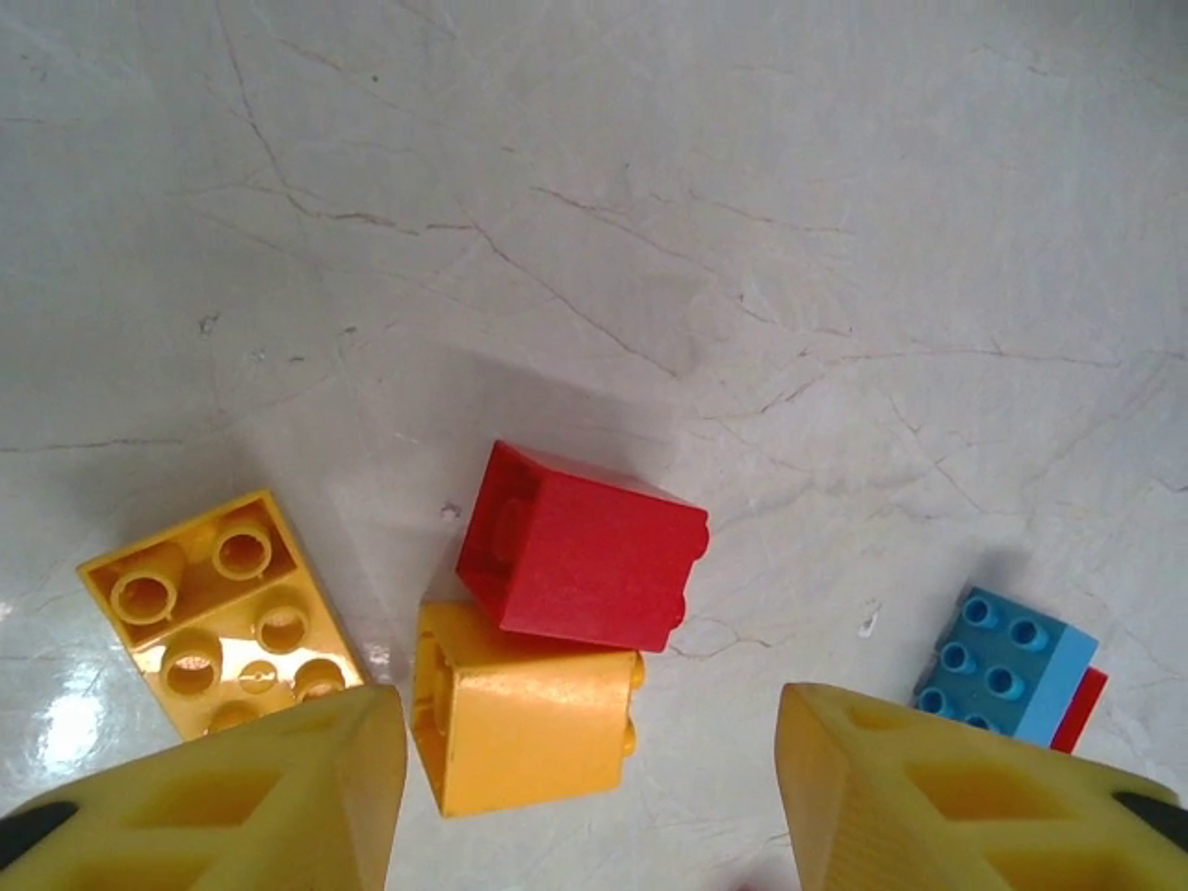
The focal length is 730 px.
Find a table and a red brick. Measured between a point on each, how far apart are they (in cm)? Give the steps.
Table: pixel (743, 223), depth ≈ 17.7 cm
Red brick: pixel (585, 548), depth ≈ 14.0 cm
Difference across the image ≈ 8.3 cm
Depth difference = 17.7 − 14.0 = 3.7 cm
Straight-line distance = √(difference across the image² + depth difference²) = √(8.3² + 3.7²) = 9.1 cm
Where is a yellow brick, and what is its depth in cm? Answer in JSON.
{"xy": [529, 715], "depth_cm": 14.1}
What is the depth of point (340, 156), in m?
0.138
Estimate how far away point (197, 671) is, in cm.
12.7
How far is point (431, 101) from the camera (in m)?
0.143
